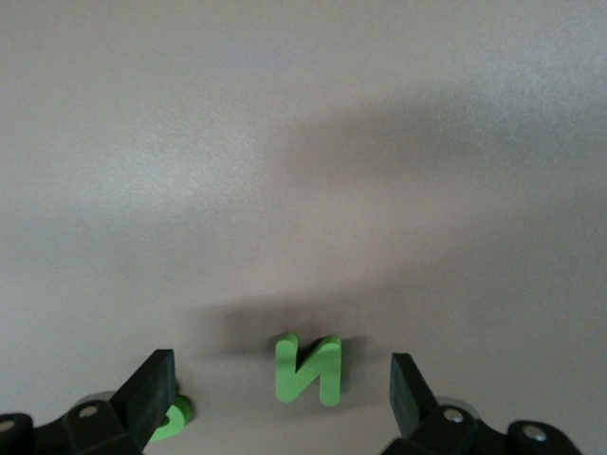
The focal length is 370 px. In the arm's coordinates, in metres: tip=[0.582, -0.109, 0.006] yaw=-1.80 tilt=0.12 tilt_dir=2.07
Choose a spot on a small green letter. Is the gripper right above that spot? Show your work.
Small green letter: pixel (294, 376)
Where the gripper would land: (285, 363)
Offset right in the image ~ 0.004 m
Offset up in the image ~ -0.007 m
Image right, in the arm's axes = (cos(yaw), sin(yaw)) = (cos(-1.80), sin(-1.80)) = (-0.227, -0.974)
Image up, in the arm's axes = (-sin(yaw), cos(yaw)) = (0.974, -0.227)
Move = offset right * image right + offset up * image up = 0.004 * (-0.227, -0.974) + (-0.007) * (0.974, -0.227) = (-0.008, -0.002) m
Target = tip + move = (0.582, -0.109) + (-0.008, -0.002) = (0.574, -0.111) m
Length of the move = sqrt((-0.008)**2 + (-0.002)**2) = 0.008 m
Lined up (within 0.02 m)? 0.008 < 0.02, so yes
